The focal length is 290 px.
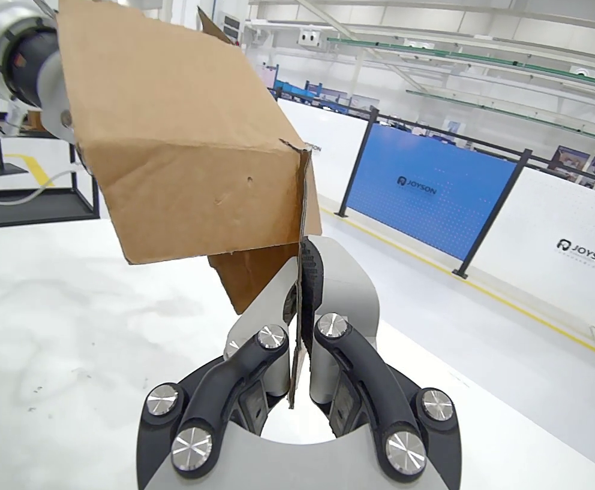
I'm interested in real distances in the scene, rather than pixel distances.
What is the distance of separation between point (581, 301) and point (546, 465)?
275.3 centimetres

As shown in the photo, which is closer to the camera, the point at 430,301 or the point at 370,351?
the point at 370,351

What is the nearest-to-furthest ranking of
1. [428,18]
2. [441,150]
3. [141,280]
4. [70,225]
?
[141,280] < [70,225] < [441,150] < [428,18]

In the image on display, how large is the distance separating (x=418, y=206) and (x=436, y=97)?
2.808 m

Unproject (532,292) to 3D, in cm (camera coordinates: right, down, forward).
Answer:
(207.9, 42.5, 232.8)

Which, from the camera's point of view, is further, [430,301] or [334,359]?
[430,301]

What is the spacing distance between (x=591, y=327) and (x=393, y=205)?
2076 mm

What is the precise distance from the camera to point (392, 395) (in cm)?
6.7

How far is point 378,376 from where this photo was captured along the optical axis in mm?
71

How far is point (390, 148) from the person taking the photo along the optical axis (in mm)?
2922

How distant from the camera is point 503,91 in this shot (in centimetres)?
403.1

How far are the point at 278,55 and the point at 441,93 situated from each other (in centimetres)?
311.8

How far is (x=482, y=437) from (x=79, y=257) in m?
0.600

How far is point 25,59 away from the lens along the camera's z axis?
0.643ft

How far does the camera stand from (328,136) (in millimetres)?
3359

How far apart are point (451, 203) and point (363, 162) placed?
1036 millimetres

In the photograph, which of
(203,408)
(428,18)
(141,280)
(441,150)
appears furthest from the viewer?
(428,18)

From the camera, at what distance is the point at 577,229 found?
2043 mm

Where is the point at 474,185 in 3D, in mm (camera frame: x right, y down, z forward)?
(1592, -541, 2479)

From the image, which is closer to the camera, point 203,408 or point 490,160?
point 203,408

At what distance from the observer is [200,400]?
0.220 ft

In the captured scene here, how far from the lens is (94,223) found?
0.532 meters

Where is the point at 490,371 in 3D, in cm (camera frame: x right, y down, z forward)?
(110.8, 73.1, 152.6)
